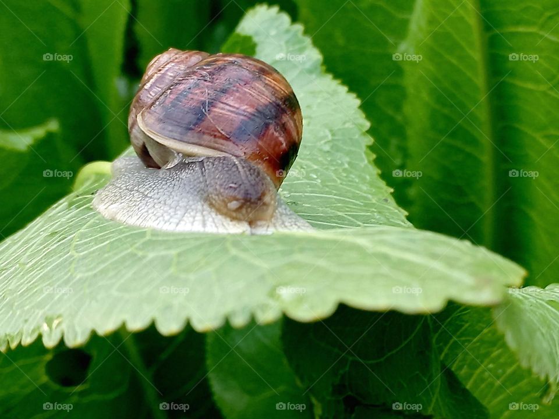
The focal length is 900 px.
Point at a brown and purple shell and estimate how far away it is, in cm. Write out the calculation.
Pixel: (215, 112)
Edge pixels: (133, 101), (301, 124)
Apparent size = √((301 - 133)² + (124 - 101)²) = 170 px
Actual size ≈ 3.3 cm
Depth = focal length · actual size / apparent size = 900 · 3.3 / 170 = 17.5 cm
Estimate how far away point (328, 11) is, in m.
0.243
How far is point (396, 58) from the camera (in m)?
0.233
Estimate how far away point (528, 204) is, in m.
0.225
